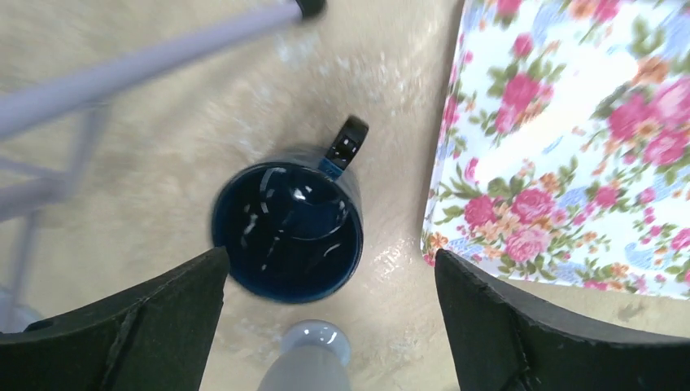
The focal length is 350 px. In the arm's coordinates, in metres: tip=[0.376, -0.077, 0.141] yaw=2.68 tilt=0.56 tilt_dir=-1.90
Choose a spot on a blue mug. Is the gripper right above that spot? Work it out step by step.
Blue mug: pixel (286, 217)
Spot straight below the gripper: (350, 185)
Error right in the picture ≈ -0.046 m
Error up in the picture ≈ -0.022 m
Picture right, in the arm's axes = (cos(yaw), sin(yaw)) = (cos(2.68), sin(2.68)) = (-0.895, 0.445)
Picture up, in the arm's axes = (-sin(yaw), cos(yaw)) = (-0.445, -0.895)
Move = error right * picture right + error up * picture up = -0.046 * (-0.895, 0.445) + (-0.022) * (-0.445, -0.895) = (0.051, -0.001) m
New position = tip + move = (0.376, -0.077) + (0.051, -0.001) = (0.427, -0.078) m
Length of the move = sqrt(0.051^2 + (-0.001)^2) = 0.051 m
Lined up (within 0.02 m)? 0.051 >= 0.02, so no
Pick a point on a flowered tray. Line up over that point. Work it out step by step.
Flowered tray: pixel (559, 207)
Spot straight below the gripper: (350, 185)
Error right in the picture ≈ 0.161 m
Error up in the picture ≈ -0.017 m
Picture right, in the arm's axes = (cos(yaw), sin(yaw)) = (cos(2.68), sin(2.68)) = (-0.895, 0.445)
Picture up, in the arm's axes = (-sin(yaw), cos(yaw)) = (-0.445, -0.895)
Move = error right * picture right + error up * picture up = 0.161 * (-0.895, 0.445) + (-0.017) * (-0.445, -0.895) = (-0.137, 0.087) m
New position = tip + move = (0.376, -0.077) + (-0.137, 0.087) = (0.239, 0.010) m
Length of the move = sqrt((-0.137)^2 + 0.087^2) = 0.162 m
Lined up before the move (within 0.02 m)? 0.162 >= 0.02, so no
